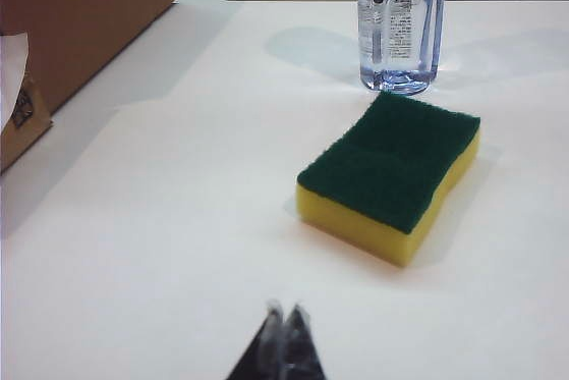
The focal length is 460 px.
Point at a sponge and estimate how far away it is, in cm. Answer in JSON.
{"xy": [377, 188], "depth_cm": 24.4}
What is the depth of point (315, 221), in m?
0.259
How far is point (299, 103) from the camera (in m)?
0.360
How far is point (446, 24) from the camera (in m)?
0.452
